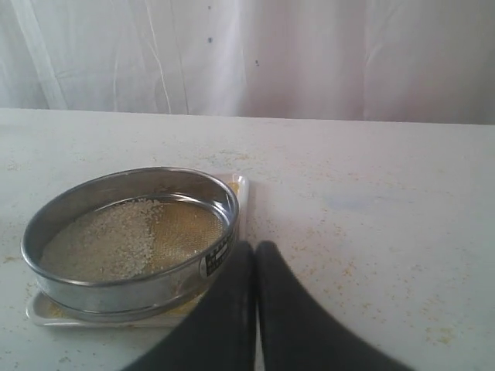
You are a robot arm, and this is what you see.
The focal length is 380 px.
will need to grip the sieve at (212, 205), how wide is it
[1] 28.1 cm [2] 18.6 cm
[2]
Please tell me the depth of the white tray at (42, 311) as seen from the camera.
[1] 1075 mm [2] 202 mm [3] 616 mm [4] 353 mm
[4]
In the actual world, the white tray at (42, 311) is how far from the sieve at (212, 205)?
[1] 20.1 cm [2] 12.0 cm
[1]
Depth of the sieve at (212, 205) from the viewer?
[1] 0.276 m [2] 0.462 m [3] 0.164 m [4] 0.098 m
[2]
